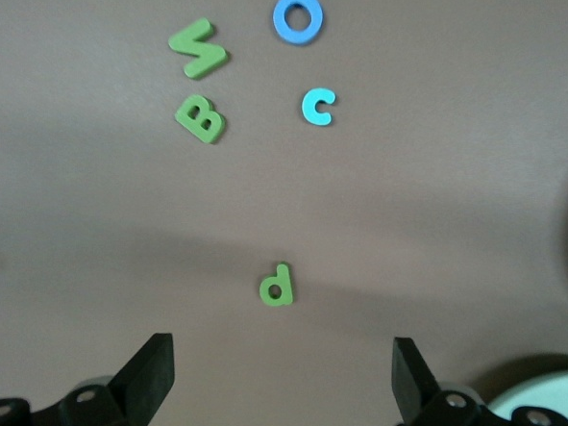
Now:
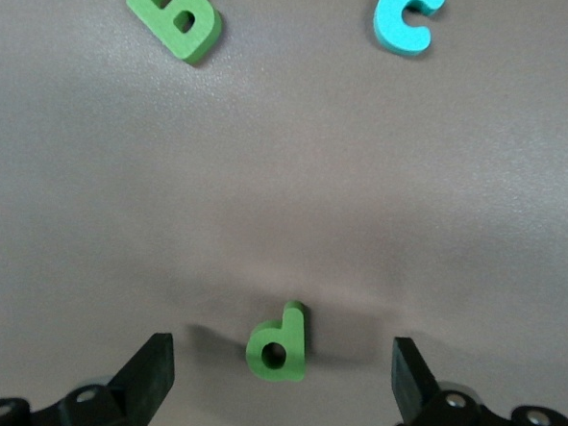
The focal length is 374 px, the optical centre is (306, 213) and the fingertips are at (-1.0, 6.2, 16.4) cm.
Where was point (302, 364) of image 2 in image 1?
[291, 294]
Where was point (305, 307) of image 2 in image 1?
[288, 264]
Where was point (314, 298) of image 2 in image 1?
[292, 258]
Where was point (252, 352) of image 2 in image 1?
[262, 291]
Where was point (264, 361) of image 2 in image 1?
[270, 295]
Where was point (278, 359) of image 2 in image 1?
[277, 293]
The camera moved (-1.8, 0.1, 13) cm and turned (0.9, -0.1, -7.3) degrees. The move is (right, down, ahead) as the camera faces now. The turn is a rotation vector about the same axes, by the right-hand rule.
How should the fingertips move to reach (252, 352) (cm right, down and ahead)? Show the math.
In image 1: (262, 291)
Lens distortion: small
With the camera's turn undone = (262, 291) rotated by (-0.9, 0.1, 7.3) degrees = (253, 291)
Parallax in y = 291 - 352 = -61 px
Pixels from centre = 291 - 213 = 78 px
Depth = (focal length * move down - pixels from centre * move ahead) / parallax = (374 * 0.1 - 78 * 13) / (-61) = (37.4 - 1014) / (-61) = -976.6 / (-61) = 16.0 cm
Right of the camera = (x - centre x) * depth / focal length = (252 - 306) * 16.0 / 374 = -2.3 cm
Down from the camera = (y - centre y) * depth / focal length = (352 - 213) * 16.0 / 374 = 5.9 cm
Offset = (right, down, depth) - fingertips = (-2.3, 5.9, 16.0) - (-1.0, 6.2, 16.4) = (-1.3, -0.3, -0.4) cm
Between the fingers? yes
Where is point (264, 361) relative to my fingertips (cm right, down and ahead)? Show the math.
In image 1: (270, 295)
Lens distortion: small
With the camera's turn undone = (270, 295) rotated by (-0.9, 0.1, 7.3) degrees = (260, 296)
Parallax in y = 296 - 361 = -65 px
Pixels from centre = 296 - 213 = 83 px
Depth = (focal length * move down - pixels from centre * move ahead) / parallax = (374 * 0.1 - 83 * 13) / (-65) = (37.4 - 1079) / (-65) = -1041.6 / (-65) = 16.0 cm
Right of the camera = (x - centre x) * depth / focal length = (264 - 306) * 16.0 / 374 = -1.8 cm
Down from the camera = (y - centre y) * depth / focal length = (361 - 213) * 16.0 / 374 = 6.3 cm
Offset = (right, down, depth) - fingertips = (-1.8, 6.3, 16.0) - (-1.0, 6.2, 16.4) = (-0.8, 0.1, -0.4) cm
Between the fingers? yes
